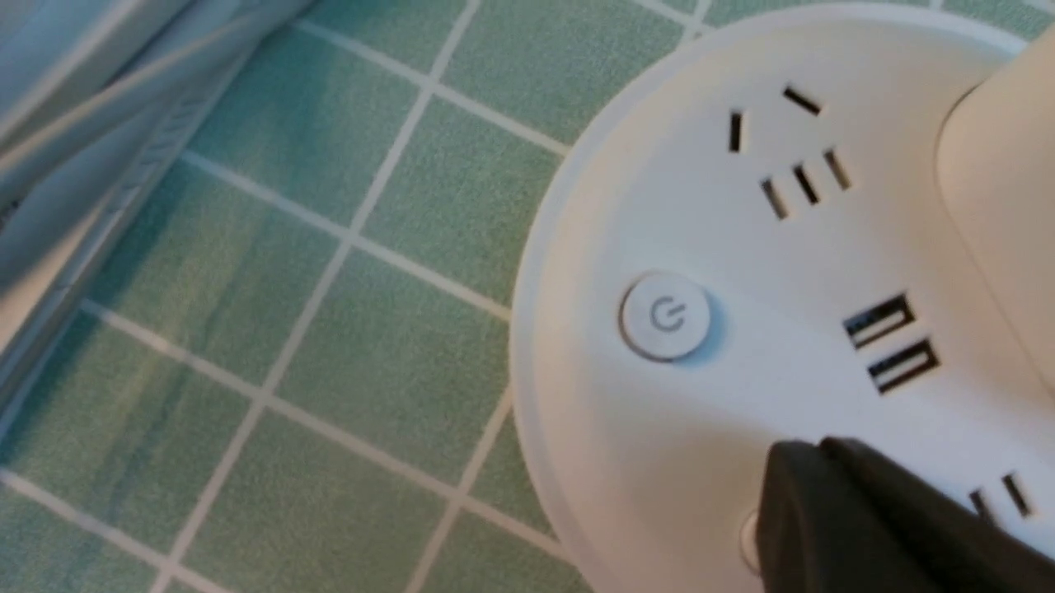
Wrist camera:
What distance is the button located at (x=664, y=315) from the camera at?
0.133 metres.

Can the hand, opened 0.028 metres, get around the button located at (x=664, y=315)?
Yes.

